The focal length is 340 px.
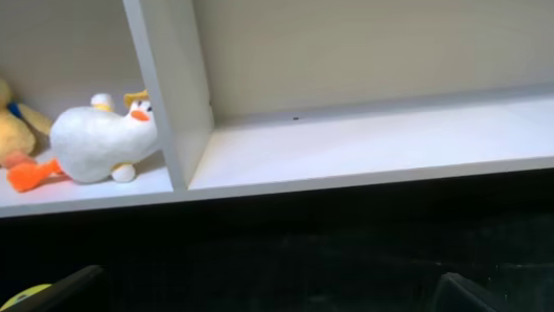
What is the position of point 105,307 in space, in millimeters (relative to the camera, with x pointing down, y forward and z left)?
(42, 92, 47)

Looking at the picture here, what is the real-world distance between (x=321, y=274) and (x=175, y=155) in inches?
6.89

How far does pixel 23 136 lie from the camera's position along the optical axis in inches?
16.25

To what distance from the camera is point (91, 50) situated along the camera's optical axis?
16.60 inches

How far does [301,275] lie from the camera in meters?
0.323

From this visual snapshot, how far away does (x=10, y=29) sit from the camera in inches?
16.10

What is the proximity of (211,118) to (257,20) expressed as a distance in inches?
5.38

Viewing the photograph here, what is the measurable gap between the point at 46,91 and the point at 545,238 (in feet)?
1.948

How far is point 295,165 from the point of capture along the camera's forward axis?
1.103 feet

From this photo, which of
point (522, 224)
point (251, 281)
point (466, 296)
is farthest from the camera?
point (522, 224)

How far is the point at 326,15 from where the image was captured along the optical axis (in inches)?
16.99

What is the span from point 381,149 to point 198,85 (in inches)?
8.51

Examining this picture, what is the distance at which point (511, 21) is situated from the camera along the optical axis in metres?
0.440

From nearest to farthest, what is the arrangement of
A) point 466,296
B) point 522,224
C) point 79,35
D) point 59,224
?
point 466,296
point 522,224
point 79,35
point 59,224

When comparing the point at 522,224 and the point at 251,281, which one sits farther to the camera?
the point at 522,224

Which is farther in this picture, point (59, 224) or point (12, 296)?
point (59, 224)

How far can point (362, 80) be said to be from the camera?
46.7cm

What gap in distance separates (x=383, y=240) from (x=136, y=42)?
11.57 inches

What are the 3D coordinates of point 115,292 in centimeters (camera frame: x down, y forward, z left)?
(13.4, 32.8, 15.9)

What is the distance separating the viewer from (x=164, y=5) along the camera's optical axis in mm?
308

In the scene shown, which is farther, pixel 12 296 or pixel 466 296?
pixel 12 296

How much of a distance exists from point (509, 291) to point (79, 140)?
0.404 m

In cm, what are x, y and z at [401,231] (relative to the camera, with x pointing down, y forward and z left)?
(8.1, 36.5, -13.4)
